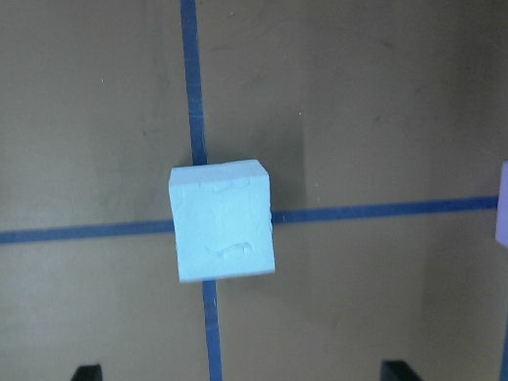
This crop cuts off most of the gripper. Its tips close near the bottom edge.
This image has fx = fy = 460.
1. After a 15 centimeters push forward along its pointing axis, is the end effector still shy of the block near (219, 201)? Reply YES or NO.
NO
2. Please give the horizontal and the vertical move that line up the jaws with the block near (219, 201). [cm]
left 0.4; up 5.0
